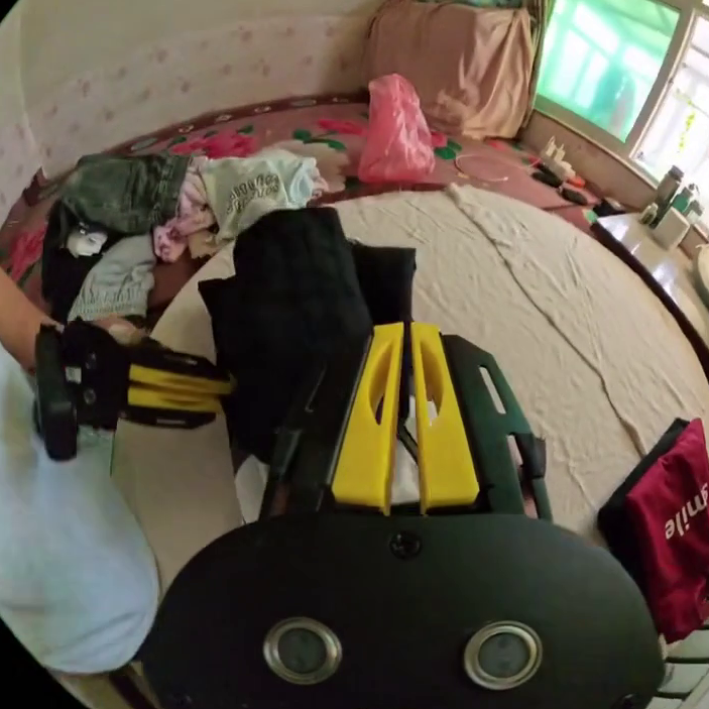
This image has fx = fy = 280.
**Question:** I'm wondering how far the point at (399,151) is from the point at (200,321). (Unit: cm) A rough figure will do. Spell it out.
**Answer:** Seventy-four centimetres

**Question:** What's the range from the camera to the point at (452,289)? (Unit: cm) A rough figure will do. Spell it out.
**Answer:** Forty-eight centimetres

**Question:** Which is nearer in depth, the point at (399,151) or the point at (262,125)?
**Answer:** The point at (399,151)

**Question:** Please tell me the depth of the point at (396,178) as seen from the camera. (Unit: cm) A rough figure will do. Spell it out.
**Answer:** Seventy-seven centimetres

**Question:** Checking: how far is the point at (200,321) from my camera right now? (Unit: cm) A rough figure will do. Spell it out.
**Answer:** Forty-five centimetres

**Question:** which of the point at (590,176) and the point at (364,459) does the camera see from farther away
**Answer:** The point at (590,176)

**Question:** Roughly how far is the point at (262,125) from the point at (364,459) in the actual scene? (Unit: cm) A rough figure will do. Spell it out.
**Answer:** One hundred seventy-two centimetres

